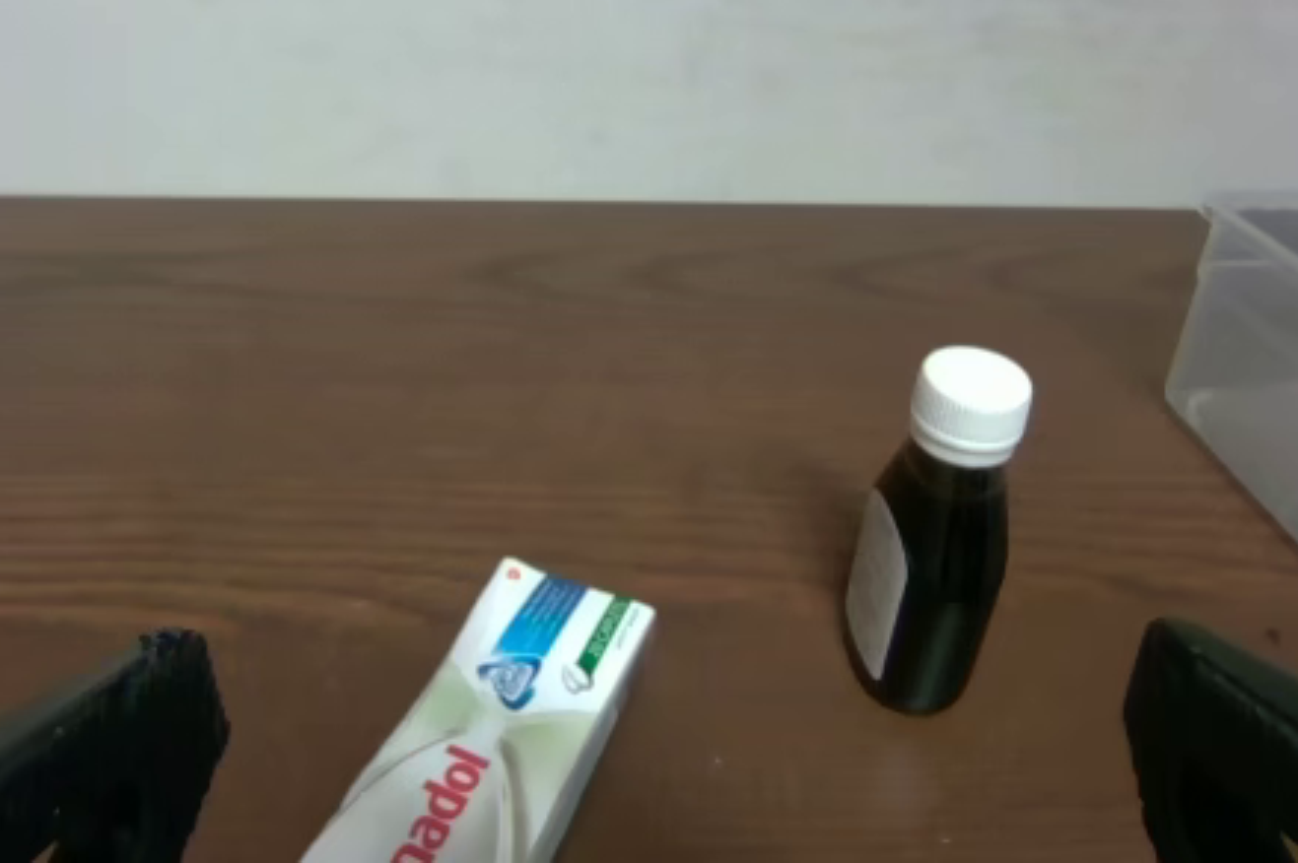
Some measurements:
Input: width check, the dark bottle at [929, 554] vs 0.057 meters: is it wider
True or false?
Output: false
